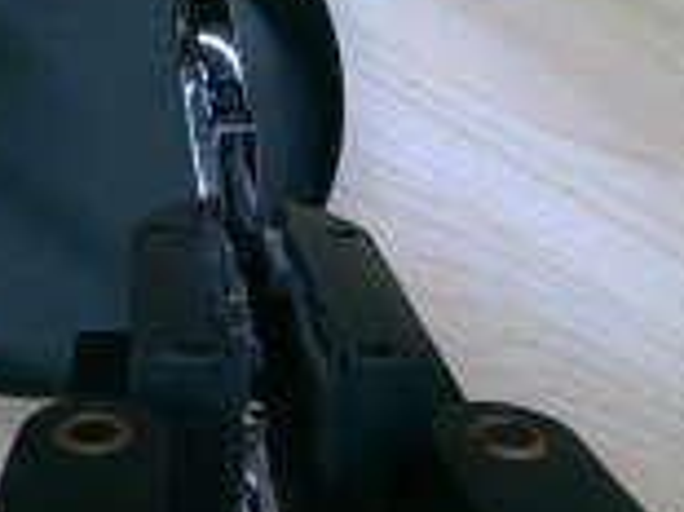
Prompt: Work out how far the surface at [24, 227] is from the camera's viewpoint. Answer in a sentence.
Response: The surface at [24, 227] is at a depth of 0.26 meters.

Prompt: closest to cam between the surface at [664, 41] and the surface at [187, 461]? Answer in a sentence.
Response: In this photo, of the surface at [664, 41] and the surface at [187, 461], the one closer to the camera is the surface at [187, 461].

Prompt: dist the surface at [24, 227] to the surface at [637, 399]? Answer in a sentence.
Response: The vector from the surface at [24, 227] to the surface at [637, 399] has a length of 0.18 meters.

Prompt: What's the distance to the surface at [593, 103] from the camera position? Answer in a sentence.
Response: The range from the camera to the surface at [593, 103] is 0.30 meters.

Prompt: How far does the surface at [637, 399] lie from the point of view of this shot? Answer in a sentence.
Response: From the lens, the surface at [637, 399] is about 0.30 meters away.

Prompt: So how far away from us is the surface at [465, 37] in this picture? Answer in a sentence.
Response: The range from the camera to the surface at [465, 37] is 0.29 meters.

